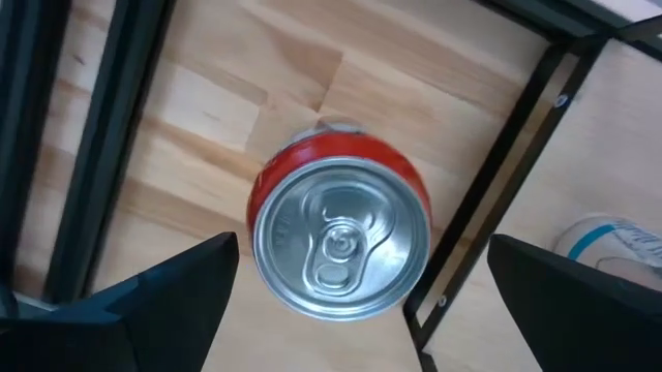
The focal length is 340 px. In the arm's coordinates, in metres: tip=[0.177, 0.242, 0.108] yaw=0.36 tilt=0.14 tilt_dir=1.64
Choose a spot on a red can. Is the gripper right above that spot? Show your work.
Red can: at (339, 246)
Spot straight below the gripper: (365, 247)
Offset right in the picture ~ -0.008 m
Offset up in the picture ~ 0.003 m
Picture right, in the arm's axes = (cos(yaw), sin(yaw)) = (cos(0.36), sin(0.36)) = (0.936, 0.352)
Picture up, in the arm's axes = (-sin(yaw), cos(yaw)) = (-0.352, 0.936)
Move = offset right * picture right + offset up * picture up = -0.008 * (0.936, 0.352) + 0.003 * (-0.352, 0.936) = (-0.009, 0.000) m
New position = tip + move = (0.177, 0.242) + (-0.009, 0.000) = (0.168, 0.242) m
Length of the move = sqrt((-0.009)**2 + 0.000**2) = 0.009 m
Lined up (within 0.02 m)? 0.009 < 0.02, so yes
